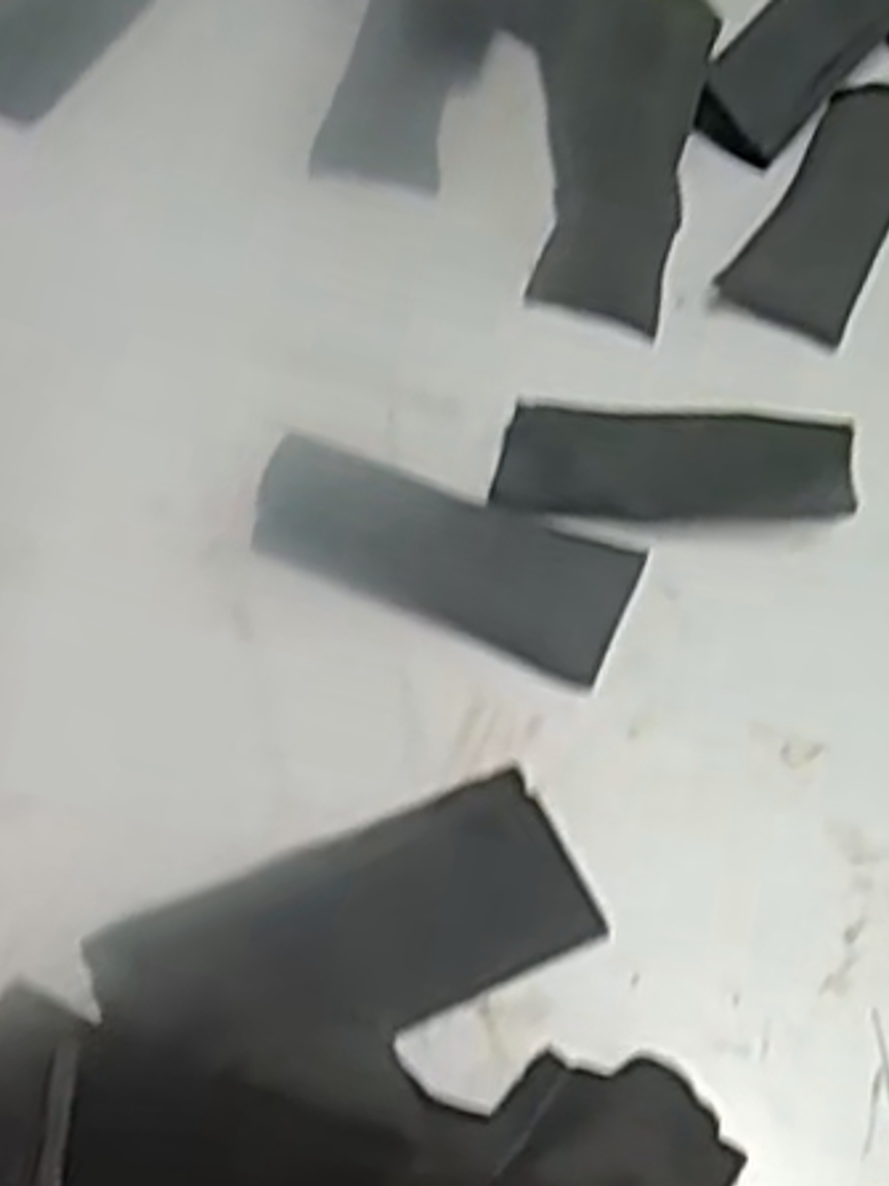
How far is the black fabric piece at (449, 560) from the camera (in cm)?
47.5
